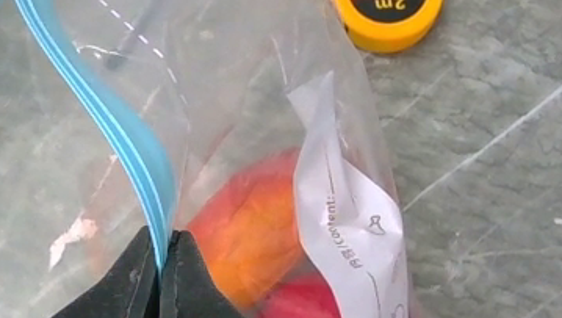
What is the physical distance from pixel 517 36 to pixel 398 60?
0.202 feet

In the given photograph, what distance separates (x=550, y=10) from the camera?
372 mm

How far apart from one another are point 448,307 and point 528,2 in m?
0.16

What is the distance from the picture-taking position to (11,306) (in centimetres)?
34.3

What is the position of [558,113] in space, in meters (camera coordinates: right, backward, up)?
(0.137, -0.361, 0.023)

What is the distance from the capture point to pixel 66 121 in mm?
364

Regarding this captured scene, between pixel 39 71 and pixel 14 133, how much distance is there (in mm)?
38

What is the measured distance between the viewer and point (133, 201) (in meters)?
0.35

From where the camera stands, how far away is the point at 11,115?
0.37 meters

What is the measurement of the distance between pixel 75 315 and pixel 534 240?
29.8 cm

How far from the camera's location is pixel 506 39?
0.37m

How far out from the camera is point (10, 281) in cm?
34.6

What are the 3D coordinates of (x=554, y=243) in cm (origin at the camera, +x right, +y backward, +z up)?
(13.0, -34.7, -4.1)

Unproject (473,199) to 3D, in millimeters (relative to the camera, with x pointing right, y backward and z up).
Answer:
(94, -352, -20)

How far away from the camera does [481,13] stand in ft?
1.22

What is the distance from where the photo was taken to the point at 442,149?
0.36 m

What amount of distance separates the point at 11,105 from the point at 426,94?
22.6cm
